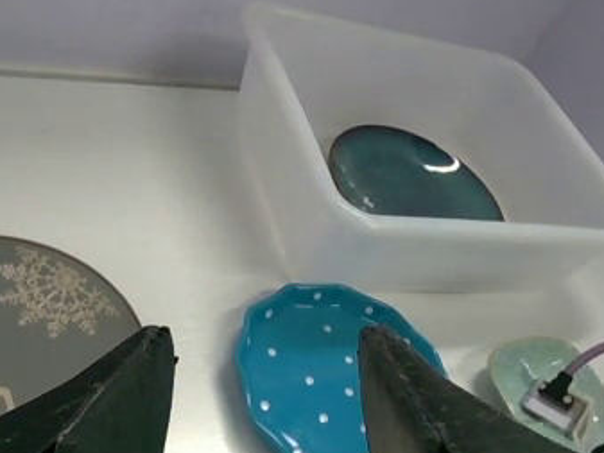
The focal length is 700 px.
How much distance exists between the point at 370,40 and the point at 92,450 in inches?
28.18

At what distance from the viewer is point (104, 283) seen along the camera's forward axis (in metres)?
0.519

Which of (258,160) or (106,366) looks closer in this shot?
(106,366)

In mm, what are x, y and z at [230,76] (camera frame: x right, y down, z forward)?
(-84, -174, 823)

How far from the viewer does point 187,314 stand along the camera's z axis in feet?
1.819

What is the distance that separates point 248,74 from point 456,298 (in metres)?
0.302

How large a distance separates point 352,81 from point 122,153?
278mm

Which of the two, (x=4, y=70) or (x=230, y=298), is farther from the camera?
(x=4, y=70)

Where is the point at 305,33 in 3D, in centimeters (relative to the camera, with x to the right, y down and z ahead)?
(0.3, -19.6, 72.3)

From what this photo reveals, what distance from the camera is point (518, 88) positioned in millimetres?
845

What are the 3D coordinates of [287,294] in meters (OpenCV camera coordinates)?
(-0.012, 0.057, 0.585)

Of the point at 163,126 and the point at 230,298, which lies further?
the point at 163,126

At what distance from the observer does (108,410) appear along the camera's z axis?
0.098 metres

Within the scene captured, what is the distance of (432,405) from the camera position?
95 mm

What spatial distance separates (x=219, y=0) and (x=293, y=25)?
3.60 inches

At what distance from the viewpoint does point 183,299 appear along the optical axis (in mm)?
564

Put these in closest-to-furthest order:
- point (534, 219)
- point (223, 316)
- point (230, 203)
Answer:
point (223, 316)
point (230, 203)
point (534, 219)

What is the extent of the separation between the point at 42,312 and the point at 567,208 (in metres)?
0.560

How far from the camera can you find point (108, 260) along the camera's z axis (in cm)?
56.1

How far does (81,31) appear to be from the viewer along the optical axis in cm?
70.0

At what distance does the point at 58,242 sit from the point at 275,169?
0.656 ft

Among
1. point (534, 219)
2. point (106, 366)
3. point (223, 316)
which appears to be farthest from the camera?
point (534, 219)

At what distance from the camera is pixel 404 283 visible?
65.5cm
